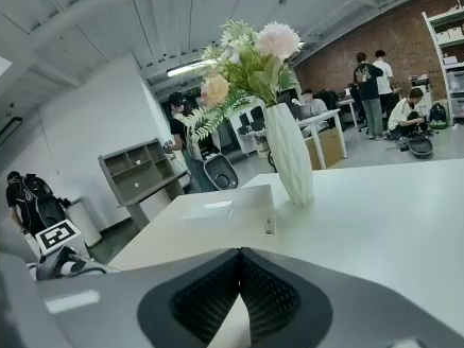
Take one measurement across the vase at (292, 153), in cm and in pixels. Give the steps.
Real size ~ 6.8 cm
Endpoints: (273, 160), (306, 149)
Apparent size = sqrt((306 - 273)**2 + (160 - 149)**2) = 35 px
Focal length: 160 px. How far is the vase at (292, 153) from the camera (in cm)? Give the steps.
Distance from the camera = focal length * real size / apparent size = 160 * 6.8 / 35 = 31.1 cm
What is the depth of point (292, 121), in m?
0.286
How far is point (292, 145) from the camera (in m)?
0.287
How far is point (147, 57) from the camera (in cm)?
233.4
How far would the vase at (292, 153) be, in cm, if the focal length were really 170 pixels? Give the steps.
Distance from the camera = focal length * real size / apparent size = 170 * 6.8 / 35 = 33.0 cm
